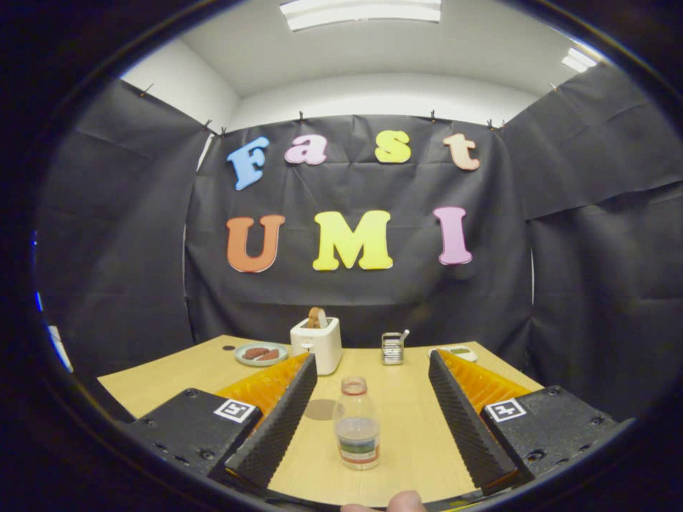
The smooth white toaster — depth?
The z-distance from the camera to the smooth white toaster is 61.1 cm.
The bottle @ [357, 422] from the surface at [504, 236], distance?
The distance separating the bottle @ [357, 422] and the surface at [504, 236] is roughly 107.7 cm.
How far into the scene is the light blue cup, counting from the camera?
This photo doesn't show any light blue cup.
